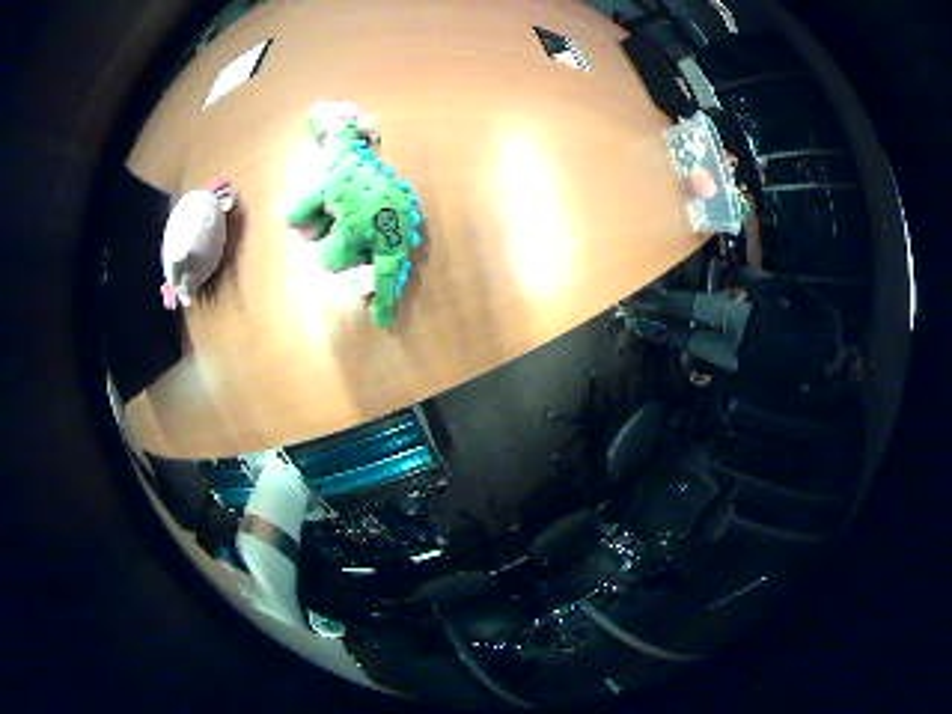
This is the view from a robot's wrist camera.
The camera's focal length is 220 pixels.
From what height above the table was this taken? 0.294 m
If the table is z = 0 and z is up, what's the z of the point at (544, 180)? 0.000 m
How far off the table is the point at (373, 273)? 0.044 m
